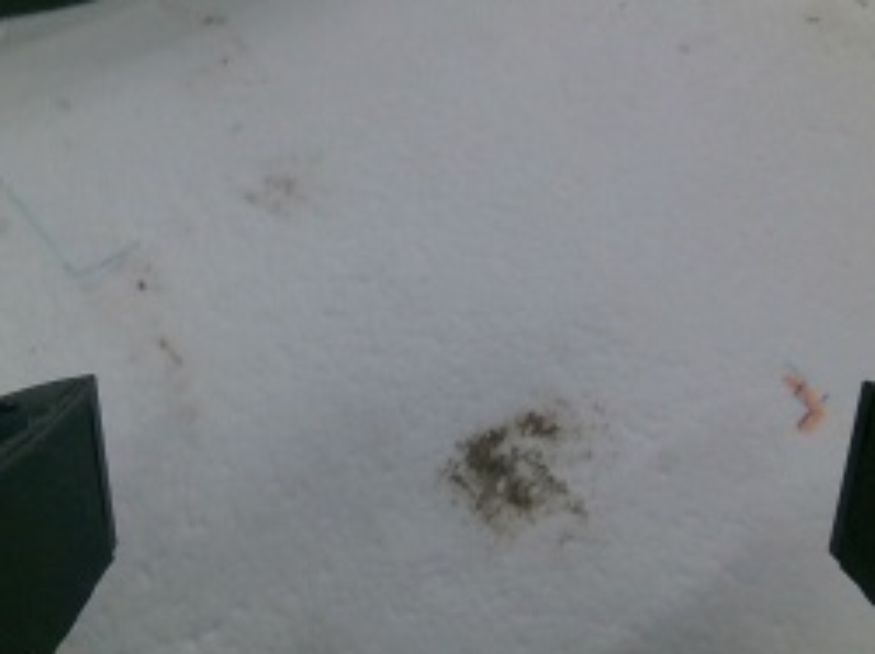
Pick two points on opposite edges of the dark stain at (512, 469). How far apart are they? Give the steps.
Physical size ≈ 1.8 cm
Endpoints: (501, 425), (526, 523)
Apparent size = √((526 - 501)² + (523 - 425)²) = 101 px
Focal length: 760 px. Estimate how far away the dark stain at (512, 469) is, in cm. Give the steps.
Distance from the camera = focal length × physical size / apparent size = 760 × 1.8 / 101 = 13.5 cm
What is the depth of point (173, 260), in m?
0.15
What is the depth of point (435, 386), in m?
0.14
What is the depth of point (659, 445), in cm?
13.4
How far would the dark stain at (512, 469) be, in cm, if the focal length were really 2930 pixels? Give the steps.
Distance from the camera = focal length × physical size / apparent size = 2930 × 1.8 / 101 = 52.2 cm
